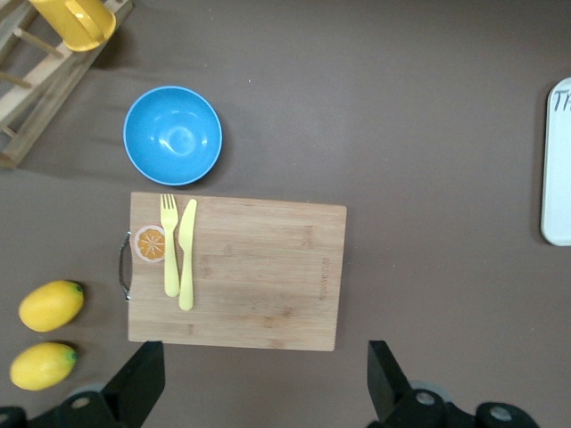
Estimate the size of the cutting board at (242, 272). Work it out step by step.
Physical size ~ 32.8 cm
Edges: (131, 266), (341, 279)
Size in the image = sqrt((341 - 131)**2 + (279 - 266)**2) = 210 px
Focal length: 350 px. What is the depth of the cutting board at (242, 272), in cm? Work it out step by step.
Depth = focal length * physical size / size in the image = 350 * 32.8 / 210 = 54.7 cm
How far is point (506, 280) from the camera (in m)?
0.574
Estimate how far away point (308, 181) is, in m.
0.543
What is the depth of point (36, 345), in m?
0.525
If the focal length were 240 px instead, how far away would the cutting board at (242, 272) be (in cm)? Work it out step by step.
Depth = focal length * physical size / size in the image = 240 * 32.8 / 210 = 37.5 cm
